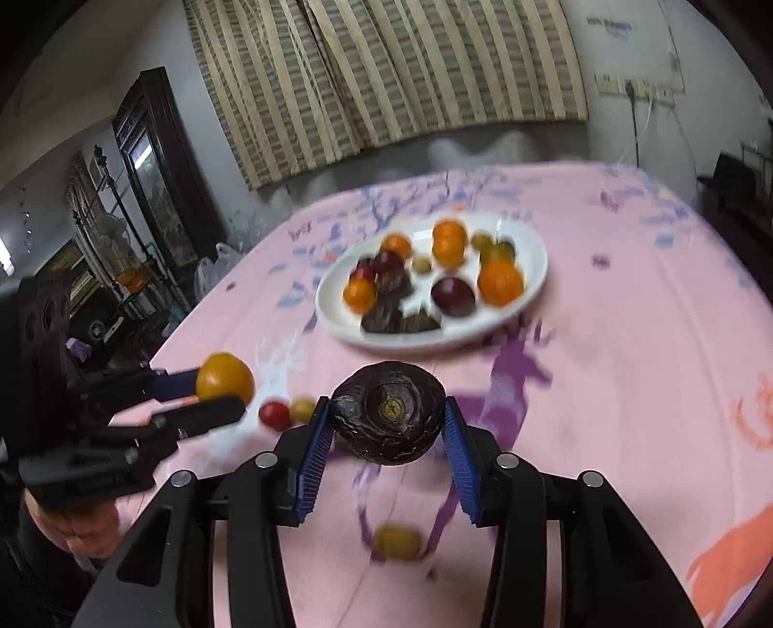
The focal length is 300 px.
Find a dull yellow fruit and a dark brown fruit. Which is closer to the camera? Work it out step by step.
Dull yellow fruit: at (393, 541), depth ≈ 13.3 cm
Dark brown fruit: at (452, 293), depth ≈ 25.1 cm
Compare the depths: 13.3 < 25.1
Closer to the camera: dull yellow fruit
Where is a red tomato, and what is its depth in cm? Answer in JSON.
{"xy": [275, 413], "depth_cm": 23.4}
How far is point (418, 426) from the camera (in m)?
0.104
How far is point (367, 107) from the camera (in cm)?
75.5
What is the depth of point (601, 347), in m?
0.196
